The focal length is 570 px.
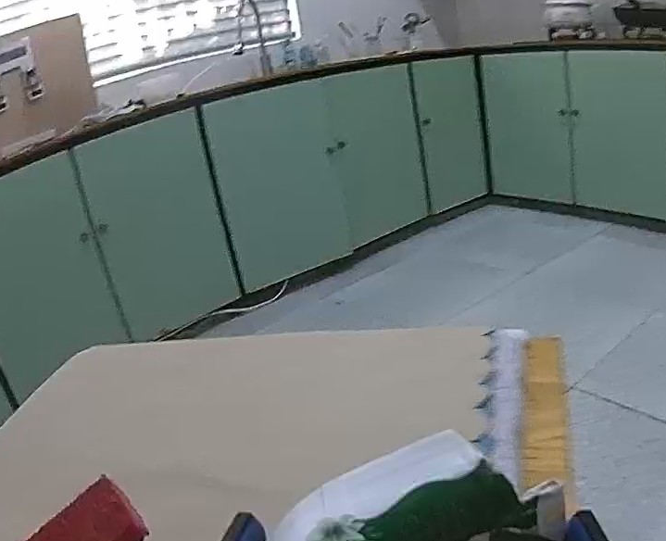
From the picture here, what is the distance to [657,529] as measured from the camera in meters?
0.76

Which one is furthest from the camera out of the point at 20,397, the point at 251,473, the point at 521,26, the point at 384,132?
the point at 521,26

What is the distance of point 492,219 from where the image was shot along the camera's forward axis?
2.44m

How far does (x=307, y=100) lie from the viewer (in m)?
1.98

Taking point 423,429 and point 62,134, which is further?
point 62,134

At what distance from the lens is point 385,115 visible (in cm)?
219.8

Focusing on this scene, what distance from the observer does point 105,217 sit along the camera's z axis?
164.3 centimetres

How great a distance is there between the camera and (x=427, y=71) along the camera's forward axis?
2276mm

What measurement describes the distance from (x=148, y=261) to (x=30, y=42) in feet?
2.85

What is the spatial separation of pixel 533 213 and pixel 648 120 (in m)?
0.71

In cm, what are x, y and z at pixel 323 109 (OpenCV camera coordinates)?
(-4.6, -59.0, 202.7)

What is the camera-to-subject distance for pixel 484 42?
9.582 ft

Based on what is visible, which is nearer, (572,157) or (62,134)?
(62,134)

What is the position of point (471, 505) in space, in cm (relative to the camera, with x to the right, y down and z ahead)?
(2.5, 4.2, 9.5)

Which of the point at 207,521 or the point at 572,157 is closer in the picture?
the point at 207,521

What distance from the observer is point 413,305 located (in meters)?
1.76

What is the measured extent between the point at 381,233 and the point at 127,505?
214.1 centimetres

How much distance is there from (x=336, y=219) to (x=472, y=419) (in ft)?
5.90

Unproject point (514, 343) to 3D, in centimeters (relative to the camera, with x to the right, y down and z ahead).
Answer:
(15.3, 6.0, 46.2)

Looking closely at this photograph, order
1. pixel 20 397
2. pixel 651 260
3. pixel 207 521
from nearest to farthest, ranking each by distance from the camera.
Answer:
pixel 207 521 → pixel 20 397 → pixel 651 260

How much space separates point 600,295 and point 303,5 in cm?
186.4

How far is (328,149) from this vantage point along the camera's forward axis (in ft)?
6.79

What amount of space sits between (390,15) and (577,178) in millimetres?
1298
